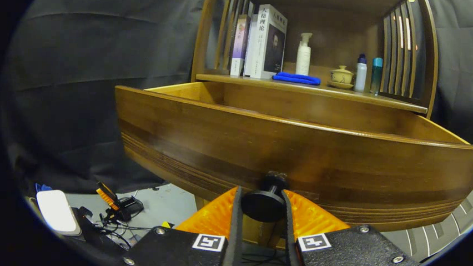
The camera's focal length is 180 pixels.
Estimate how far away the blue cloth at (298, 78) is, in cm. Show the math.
Actual size ≈ 13.9 cm
Edges: (275, 75), (320, 81)
Size in pixels = sqrt((320 - 275)^2 + (81 - 75)^2) = 45 px
Distance from the camera = focal length * actual size / size in pixels = 180 * 13.9 / 45 = 55.6 cm
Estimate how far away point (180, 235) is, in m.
0.061
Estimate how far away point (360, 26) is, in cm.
55.9
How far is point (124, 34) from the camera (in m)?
0.638
